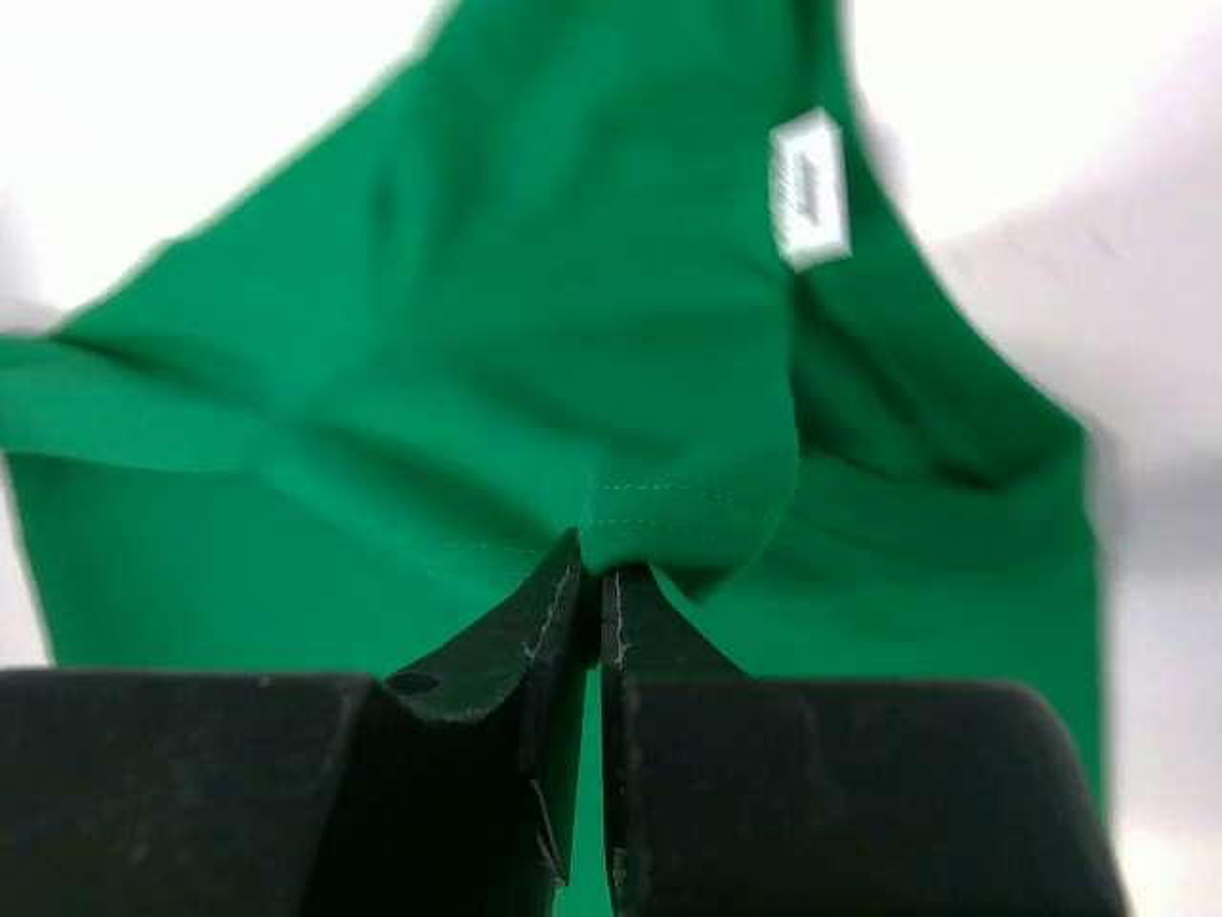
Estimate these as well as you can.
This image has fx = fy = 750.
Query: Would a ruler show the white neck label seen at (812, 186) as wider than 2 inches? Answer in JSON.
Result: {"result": false}
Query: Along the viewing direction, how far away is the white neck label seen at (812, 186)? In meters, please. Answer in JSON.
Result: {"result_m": 0.18}
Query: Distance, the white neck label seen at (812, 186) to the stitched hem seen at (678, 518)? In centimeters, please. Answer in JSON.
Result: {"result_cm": 9}
